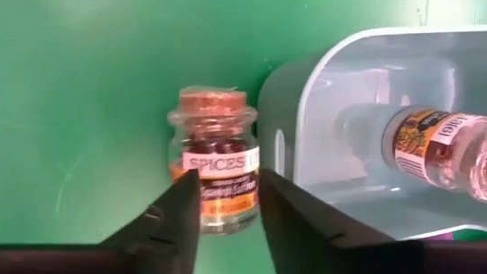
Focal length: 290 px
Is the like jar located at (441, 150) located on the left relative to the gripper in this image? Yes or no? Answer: No.
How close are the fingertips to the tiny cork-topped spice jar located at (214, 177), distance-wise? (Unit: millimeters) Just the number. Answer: 10
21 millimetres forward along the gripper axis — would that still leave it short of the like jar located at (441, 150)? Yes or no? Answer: Yes.
